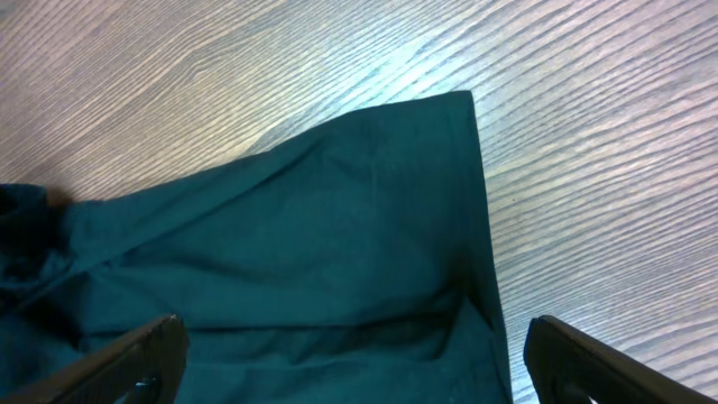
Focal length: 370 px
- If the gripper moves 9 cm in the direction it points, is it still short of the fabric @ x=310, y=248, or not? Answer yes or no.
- Yes.
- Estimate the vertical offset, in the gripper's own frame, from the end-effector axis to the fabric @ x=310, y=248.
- Down by 10 cm.
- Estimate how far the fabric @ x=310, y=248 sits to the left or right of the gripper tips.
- Left by 4 cm.
